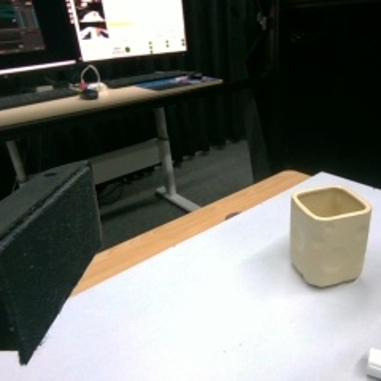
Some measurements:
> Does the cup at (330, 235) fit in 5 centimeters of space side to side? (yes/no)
no
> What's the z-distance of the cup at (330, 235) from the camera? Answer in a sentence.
The distance between the lens and the cup at (330, 235) is 40.9 centimeters.
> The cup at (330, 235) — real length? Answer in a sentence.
The actual length of the cup at (330, 235) is close to 13.3 centimeters.
